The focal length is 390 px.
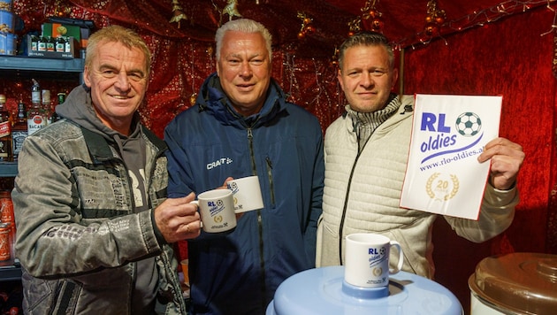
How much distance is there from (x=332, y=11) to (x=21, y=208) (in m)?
2.80

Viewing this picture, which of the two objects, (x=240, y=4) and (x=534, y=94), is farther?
(x=240, y=4)

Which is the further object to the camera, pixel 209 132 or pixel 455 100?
pixel 209 132

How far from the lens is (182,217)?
1.21 meters

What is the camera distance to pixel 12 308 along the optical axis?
234cm

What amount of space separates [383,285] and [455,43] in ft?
6.74

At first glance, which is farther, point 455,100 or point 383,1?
point 383,1

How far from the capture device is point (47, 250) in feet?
3.93

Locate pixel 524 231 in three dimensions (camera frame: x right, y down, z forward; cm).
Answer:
(125, 37, 199)

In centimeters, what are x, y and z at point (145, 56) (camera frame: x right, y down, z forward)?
(-56, -42, 164)

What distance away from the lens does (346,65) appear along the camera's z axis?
1.79 metres

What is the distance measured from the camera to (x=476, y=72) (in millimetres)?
2350

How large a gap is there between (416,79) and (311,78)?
3.71ft

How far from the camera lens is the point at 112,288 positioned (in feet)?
4.71

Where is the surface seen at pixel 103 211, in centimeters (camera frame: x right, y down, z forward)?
(-63, 19, 142)

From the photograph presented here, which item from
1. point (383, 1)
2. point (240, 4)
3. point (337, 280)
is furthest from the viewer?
point (240, 4)

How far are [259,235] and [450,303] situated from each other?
3.21 feet

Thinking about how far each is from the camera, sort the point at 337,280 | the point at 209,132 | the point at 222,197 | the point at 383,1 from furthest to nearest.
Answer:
1. the point at 383,1
2. the point at 209,132
3. the point at 222,197
4. the point at 337,280

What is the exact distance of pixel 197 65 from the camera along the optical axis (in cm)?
346

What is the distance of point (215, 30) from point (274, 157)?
74.4 inches

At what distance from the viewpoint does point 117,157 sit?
58.7 inches

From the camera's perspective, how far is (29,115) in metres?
2.29

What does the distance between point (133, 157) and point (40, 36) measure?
117 cm
